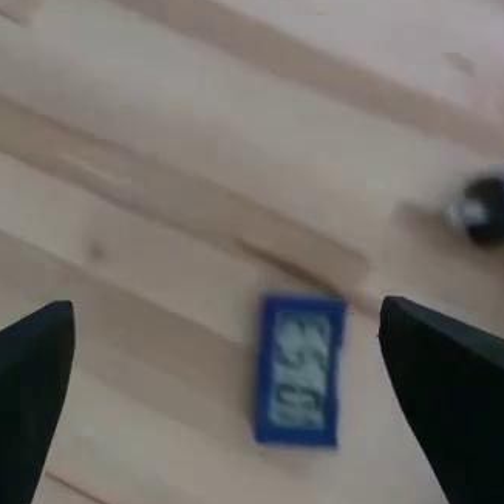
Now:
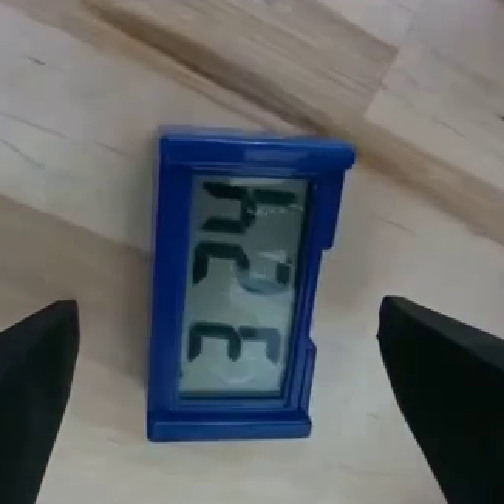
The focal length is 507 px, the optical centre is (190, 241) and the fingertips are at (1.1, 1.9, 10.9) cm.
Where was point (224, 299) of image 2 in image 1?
[291, 370]
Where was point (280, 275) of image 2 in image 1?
[319, 363]
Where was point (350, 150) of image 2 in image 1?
[345, 302]
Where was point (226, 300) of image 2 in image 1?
[291, 370]
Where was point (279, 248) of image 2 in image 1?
[317, 349]
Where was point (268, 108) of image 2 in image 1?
[310, 283]
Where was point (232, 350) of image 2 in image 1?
[296, 395]
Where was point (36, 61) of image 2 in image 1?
[211, 263]
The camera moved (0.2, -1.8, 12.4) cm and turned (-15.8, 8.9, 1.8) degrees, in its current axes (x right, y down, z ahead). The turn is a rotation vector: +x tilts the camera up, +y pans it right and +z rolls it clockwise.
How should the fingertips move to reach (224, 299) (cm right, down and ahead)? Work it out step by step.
Same point in image 1: (291, 370)
Lens distortion: small
Corrected for the turn = (291, 370) rotated by (15.8, -8.9, -1.8) degrees = (210, 224)
Shift in y = 224 - 299 = -75 px
Pixels from centre = 224 - 241 = -17 px
Depth = (focal length * move down - pixels from centre * move ahead) / shift = (507 * (-1.8) - (-17) * 12.4) / (-75) = (-912.6 - (-210.8)) / (-75) = -701.8 / (-75) = 9.4 cm
Right of the camera = (x - centre x) * depth / focal length = (224 - 190) * 9.4 / 507 = 0.6 cm
Down from the camera = (y - centre y) * depth / focal length = (299 - 241) * 9.4 / 507 = 1.1 cm
Offset = (right, down, depth) - fingertips = (0.6, 1.1, 9.4) - (1.1, 1.9, 10.9) = (-0.5, -0.8, -1.5) cm
Between the fingers? maybe
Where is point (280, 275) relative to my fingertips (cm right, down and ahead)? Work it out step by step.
Same point in image 1: (319, 363)
Lens distortion: small
Corrected for the turn = (319, 363) rotated by (15.8, -8.9, -1.8) degrees = (236, 217)
Shift in y = 217 - 275 = -58 px
Pixels from centre = 217 - 241 = -24 px
Depth = (focal length * move down - pixels from centre * move ahead) / shift = (507 * (-1.8) - (-24) * 12.4) / (-58) = (-912.6 - (-297.6)) / (-58) = -615 / (-58) = 10.6 cm
Right of the camera = (x - centre x) * depth / focal length = (280 - 190) * 10.6 / 507 = 1.9 cm
Down from the camera = (y - centre y) * depth / focal length = (275 - 241) * 10.6 / 507 = 0.7 cm
Offset = (right, down, depth) - fingertips = (1.9, 0.7, 10.6) - (1.1, 1.9, 10.9) = (0.8, -1.2, -0.3) cm
Between the fingers? maybe
